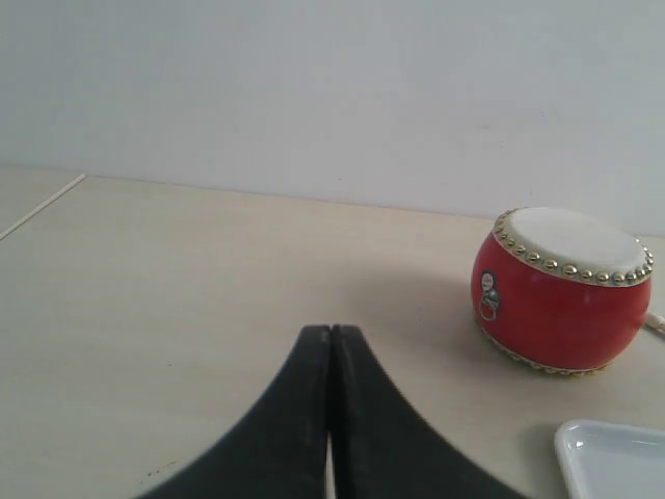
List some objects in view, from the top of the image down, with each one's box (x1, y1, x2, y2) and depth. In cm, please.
- red drum: [472, 207, 654, 374]; 39.0 cm
- wooden drumstick: [644, 313, 665, 334]; 51.6 cm
- white plastic tray: [555, 420, 665, 499]; 35.6 cm

